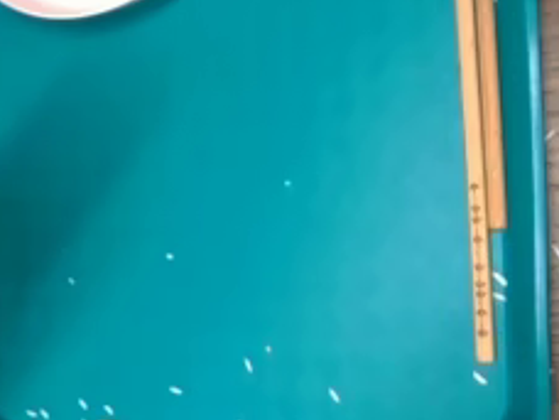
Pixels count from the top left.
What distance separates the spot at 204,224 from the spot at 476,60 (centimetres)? 14.1
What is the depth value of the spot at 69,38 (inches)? 16.3
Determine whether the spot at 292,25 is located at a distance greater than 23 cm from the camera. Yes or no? Yes
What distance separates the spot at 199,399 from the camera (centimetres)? 37.8
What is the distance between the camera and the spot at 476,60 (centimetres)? 34.7
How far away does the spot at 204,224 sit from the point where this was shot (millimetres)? 383
